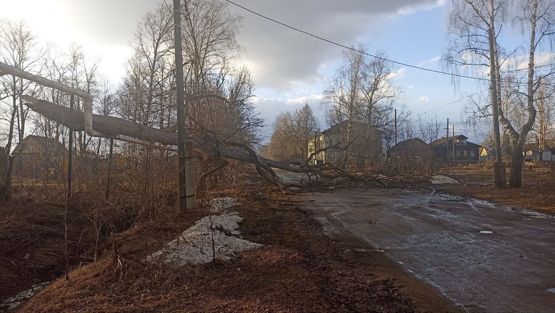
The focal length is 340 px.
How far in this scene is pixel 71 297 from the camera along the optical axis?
4.12 m

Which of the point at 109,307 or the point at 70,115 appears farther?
the point at 70,115

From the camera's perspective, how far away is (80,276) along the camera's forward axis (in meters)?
4.90

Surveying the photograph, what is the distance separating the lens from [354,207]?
1191 cm

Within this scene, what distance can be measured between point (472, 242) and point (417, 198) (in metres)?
8.10

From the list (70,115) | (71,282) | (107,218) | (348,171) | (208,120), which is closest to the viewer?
(71,282)

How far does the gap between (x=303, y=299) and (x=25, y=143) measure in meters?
12.8

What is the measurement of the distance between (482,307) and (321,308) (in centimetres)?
177

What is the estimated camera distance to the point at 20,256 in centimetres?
639

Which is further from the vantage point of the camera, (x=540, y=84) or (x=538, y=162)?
(x=538, y=162)

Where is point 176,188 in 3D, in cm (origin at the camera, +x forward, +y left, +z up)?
(980, 292, -93)

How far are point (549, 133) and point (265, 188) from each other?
5308 cm

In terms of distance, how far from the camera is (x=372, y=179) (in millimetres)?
19953

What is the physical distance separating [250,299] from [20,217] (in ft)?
25.6

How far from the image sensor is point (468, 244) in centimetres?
641

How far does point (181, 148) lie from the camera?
29.1ft

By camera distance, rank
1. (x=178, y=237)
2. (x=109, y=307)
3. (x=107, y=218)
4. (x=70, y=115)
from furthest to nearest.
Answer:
(x=70, y=115) > (x=107, y=218) > (x=178, y=237) > (x=109, y=307)

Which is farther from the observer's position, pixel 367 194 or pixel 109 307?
pixel 367 194

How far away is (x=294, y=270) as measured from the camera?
4.86m

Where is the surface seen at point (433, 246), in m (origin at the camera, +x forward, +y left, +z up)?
(6.42, -2.94, -1.69)

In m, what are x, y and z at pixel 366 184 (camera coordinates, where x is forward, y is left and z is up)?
(20.64, -5.37, -1.68)

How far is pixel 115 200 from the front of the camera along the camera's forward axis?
961 cm

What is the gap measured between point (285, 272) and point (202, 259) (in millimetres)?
1354
